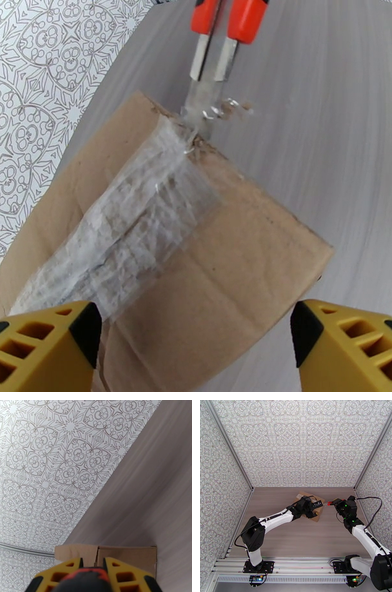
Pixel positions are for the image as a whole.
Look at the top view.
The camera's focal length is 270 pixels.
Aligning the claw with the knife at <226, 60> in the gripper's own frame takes 0 in right and 3 in up.
